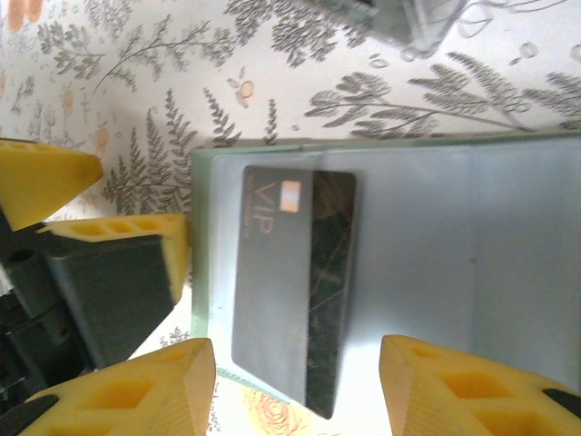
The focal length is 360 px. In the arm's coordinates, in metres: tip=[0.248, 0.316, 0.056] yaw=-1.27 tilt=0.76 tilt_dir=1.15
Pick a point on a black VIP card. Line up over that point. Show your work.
Black VIP card: pixel (282, 273)
Where the gripper would land: (365, 319)
Error right in the image: about -0.036 m
Error up in the image: about 0.014 m
Image right, in the arm's axes = (cos(yaw), sin(yaw)) = (cos(-1.27), sin(-1.27)) = (0.296, -0.955)
Image up, in the arm's axes = (-sin(yaw), cos(yaw)) = (0.955, 0.296)
Move = error right * image right + error up * image up = -0.036 * (0.296, -0.955) + 0.014 * (0.955, 0.296) = (0.003, 0.039) m
Goal = tip + move = (0.248, 0.316) + (0.003, 0.039) = (0.251, 0.355) m
Length of the move = sqrt(0.003^2 + 0.039^2) = 0.039 m
Already lined up (within 0.02 m)? 0.039 >= 0.02, so no
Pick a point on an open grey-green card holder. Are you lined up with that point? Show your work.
Open grey-green card holder: pixel (472, 228)
Where the gripper would land: (365, 319)
Error right in the image: about 0.036 m
Error up in the image: about 0.033 m
Image right, in the arm's axes = (cos(yaw), sin(yaw)) = (cos(-1.27), sin(-1.27)) = (0.296, -0.955)
Image up, in the arm's axes = (-sin(yaw), cos(yaw)) = (0.955, 0.296)
Move = error right * image right + error up * image up = 0.036 * (0.296, -0.955) + 0.033 * (0.955, 0.296) = (0.042, -0.025) m
Goal = tip + move = (0.248, 0.316) + (0.042, -0.025) = (0.290, 0.291) m
Length of the move = sqrt(0.042^2 + (-0.025)^2) = 0.049 m
Lined up (within 0.02 m)? 0.049 >= 0.02, so no
